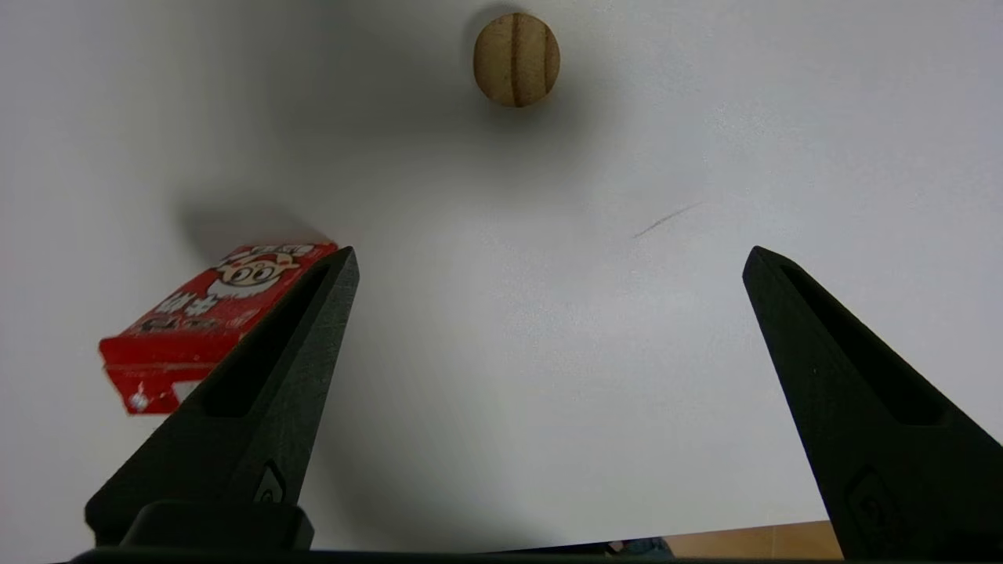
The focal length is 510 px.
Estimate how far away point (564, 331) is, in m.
0.248
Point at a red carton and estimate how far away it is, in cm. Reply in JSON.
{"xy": [165, 353], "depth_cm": 15.5}
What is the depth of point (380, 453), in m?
0.277
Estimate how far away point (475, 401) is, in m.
0.264
